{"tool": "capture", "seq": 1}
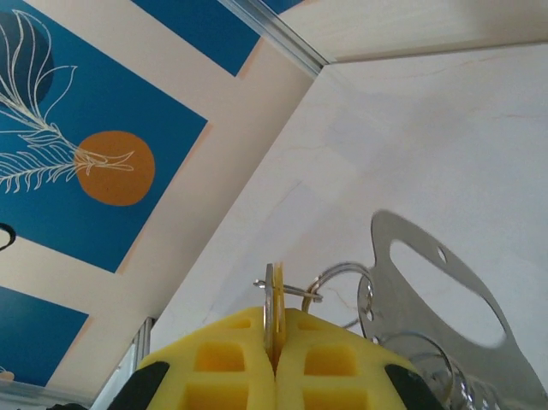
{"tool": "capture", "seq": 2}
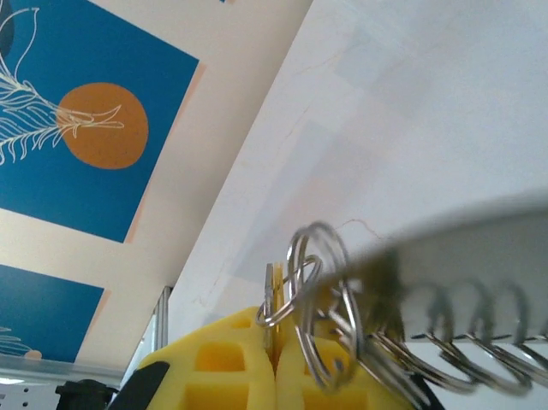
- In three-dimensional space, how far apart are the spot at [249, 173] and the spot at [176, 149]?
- ~0.213 m
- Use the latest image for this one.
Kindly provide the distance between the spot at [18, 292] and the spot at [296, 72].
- ~0.730 m
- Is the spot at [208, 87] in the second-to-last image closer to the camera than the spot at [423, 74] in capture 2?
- No
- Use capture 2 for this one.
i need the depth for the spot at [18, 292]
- ~0.713 m
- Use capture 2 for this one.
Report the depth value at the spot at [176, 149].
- ~0.681 m
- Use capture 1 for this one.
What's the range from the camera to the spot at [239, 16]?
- ~0.675 m
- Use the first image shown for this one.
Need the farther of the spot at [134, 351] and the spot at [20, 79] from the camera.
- The spot at [134, 351]
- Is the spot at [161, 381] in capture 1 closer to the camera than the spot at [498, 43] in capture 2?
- Yes
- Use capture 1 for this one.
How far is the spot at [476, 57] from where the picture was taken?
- ~0.346 m
